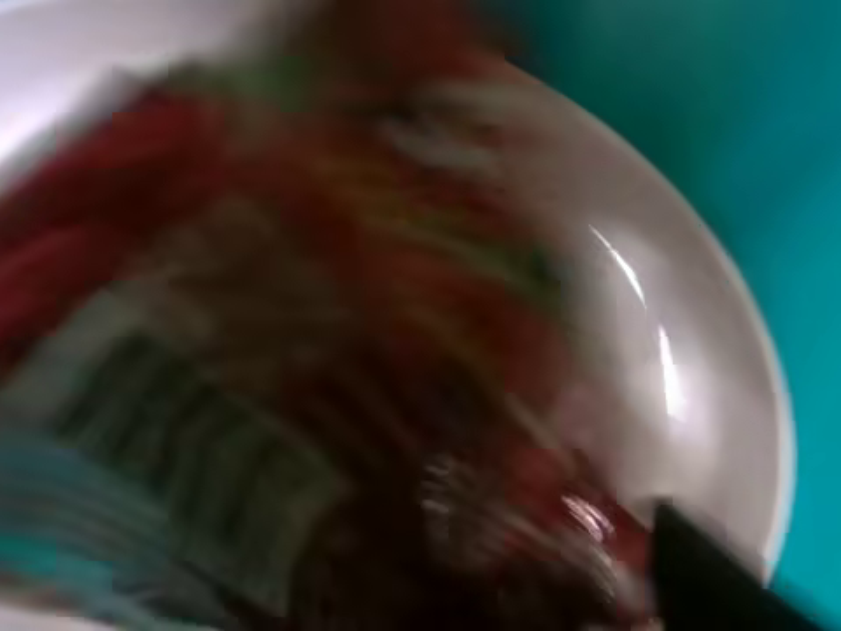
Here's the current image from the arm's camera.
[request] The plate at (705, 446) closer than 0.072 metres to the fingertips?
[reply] Yes
